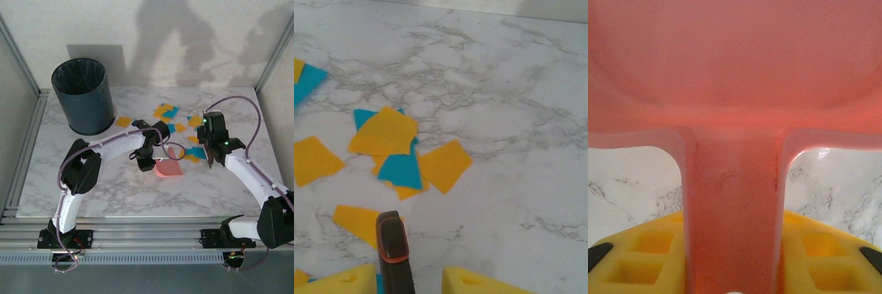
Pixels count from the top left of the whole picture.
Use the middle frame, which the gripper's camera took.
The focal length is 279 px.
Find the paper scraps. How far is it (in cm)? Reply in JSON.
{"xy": [386, 134], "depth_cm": 31.7}
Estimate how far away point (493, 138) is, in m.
0.34
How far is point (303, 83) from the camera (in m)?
0.33
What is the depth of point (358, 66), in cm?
35.8
